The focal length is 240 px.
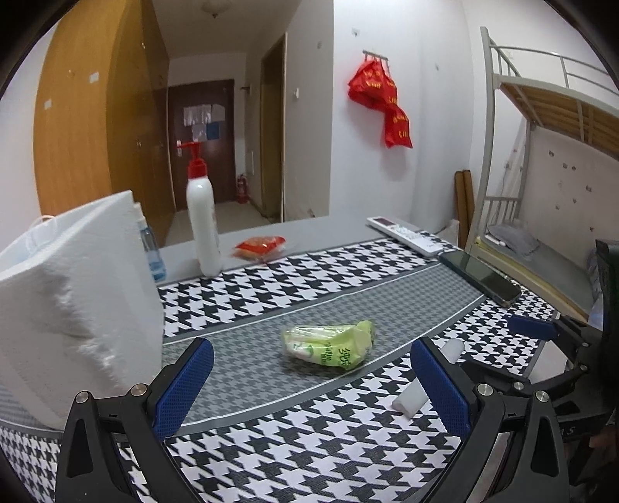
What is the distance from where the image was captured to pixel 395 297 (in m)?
0.304

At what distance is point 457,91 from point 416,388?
2398mm

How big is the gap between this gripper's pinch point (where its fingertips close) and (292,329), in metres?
0.078

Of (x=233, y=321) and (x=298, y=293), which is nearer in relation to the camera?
(x=233, y=321)

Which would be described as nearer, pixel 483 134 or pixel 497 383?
pixel 497 383

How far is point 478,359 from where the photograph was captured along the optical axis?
0.663 ft

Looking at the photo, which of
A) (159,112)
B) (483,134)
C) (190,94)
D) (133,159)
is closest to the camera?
(133,159)

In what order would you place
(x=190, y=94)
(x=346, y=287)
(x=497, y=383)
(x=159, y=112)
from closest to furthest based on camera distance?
(x=497, y=383)
(x=346, y=287)
(x=159, y=112)
(x=190, y=94)

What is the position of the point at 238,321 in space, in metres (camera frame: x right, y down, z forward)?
(-0.084, 0.060, 0.263)

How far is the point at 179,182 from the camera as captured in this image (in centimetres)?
308.7

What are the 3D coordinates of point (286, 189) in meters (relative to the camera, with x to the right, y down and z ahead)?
(-0.228, -0.712, 2.049)

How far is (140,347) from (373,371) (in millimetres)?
210

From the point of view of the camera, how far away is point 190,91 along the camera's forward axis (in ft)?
8.082

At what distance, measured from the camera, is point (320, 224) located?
0.534 meters

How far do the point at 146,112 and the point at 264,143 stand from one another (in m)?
1.396

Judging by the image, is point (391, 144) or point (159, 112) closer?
point (391, 144)

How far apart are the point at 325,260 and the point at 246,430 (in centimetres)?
28.6

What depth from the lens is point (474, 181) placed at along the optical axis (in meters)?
1.852

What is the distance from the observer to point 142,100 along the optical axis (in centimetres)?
125.9

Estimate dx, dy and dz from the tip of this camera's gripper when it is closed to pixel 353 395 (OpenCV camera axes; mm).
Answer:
(37, 74, 53)

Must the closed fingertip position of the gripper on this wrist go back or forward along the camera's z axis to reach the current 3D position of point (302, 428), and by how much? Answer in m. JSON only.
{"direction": "forward", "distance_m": 0.025}

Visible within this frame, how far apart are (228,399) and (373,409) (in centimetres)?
12.4

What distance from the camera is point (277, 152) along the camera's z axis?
2506 millimetres

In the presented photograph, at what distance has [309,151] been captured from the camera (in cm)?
150.0

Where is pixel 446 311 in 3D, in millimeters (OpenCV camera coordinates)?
(178, 56, 276)

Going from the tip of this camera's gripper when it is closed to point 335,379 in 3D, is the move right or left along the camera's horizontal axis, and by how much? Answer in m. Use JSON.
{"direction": "right", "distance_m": 0.022}

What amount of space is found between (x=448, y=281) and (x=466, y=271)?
1.75 inches
